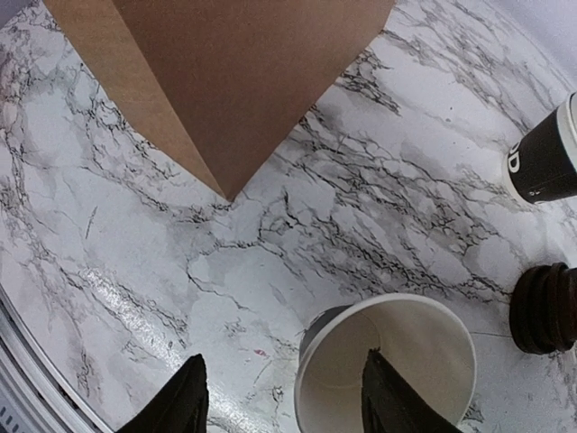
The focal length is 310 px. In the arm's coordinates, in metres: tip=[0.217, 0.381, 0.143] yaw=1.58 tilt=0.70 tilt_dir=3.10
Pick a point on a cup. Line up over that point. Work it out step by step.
Cup: at (425, 342)
Where the gripper would land: (275, 327)
Error right in the picture ~ 0.081 m
Error up in the picture ~ -0.005 m
Picture right, in the arm's axes = (cos(yaw), sin(yaw)) = (cos(1.58), sin(1.58)) = (-0.009, 1.000)
Picture up, in the arm's axes = (-sin(yaw), cos(yaw)) = (-1.000, -0.009)
Move = error right * picture right + error up * picture up = 0.081 * (-0.009, 1.000) + (-0.005) * (-1.000, -0.009) = (0.004, 0.081) m
Goal = tip + move = (0.217, 0.381) + (0.004, 0.081) = (0.221, 0.462) m
Length of the move = sqrt(0.004**2 + 0.081**2) = 0.081 m
Lined up already (within 0.02 m)? 0.081 >= 0.02, so no
